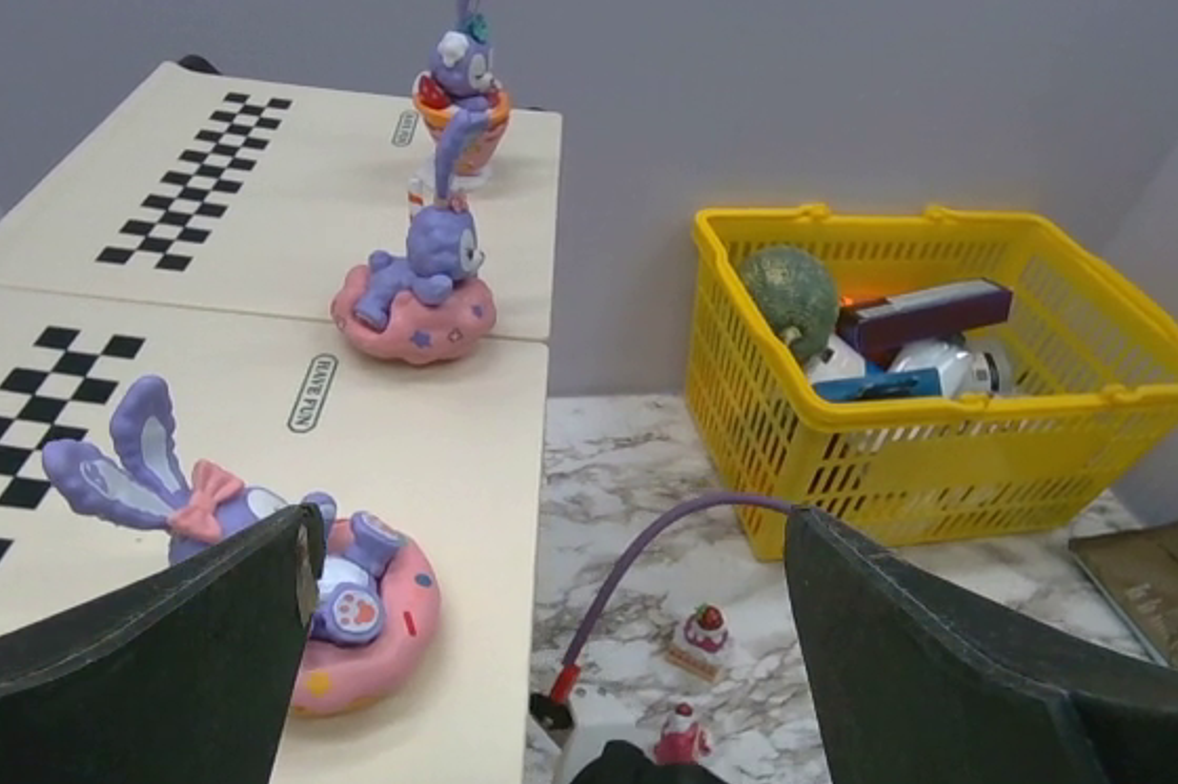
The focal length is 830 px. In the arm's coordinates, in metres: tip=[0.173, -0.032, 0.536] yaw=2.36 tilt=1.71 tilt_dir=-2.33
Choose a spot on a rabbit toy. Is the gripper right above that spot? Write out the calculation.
Rabbit toy: pixel (144, 494)
Spot straight below the gripper: (511, 775)
Offset right in the image ≈ -0.095 m
Offset up in the image ≈ 0.034 m
Image right, in the arm's axes = (cos(yaw), sin(yaw)) = (cos(2.36), sin(2.36)) = (-0.710, 0.704)
Image up, in the arm's axes = (-sin(yaw), cos(yaw)) = (-0.704, -0.710)
Move = offset right * image right + offset up * image up = -0.095 * (-0.710, 0.704) + 0.034 * (-0.704, -0.710) = (0.044, -0.091) m
Goal = tip + move = (0.173, -0.032) + (0.044, -0.091) = (0.217, -0.123) m
Distance to move = sqrt(0.044^2 + (-0.091)^2) = 0.101 m
Lined up (within 0.02 m)? 0.101 >= 0.02, so no
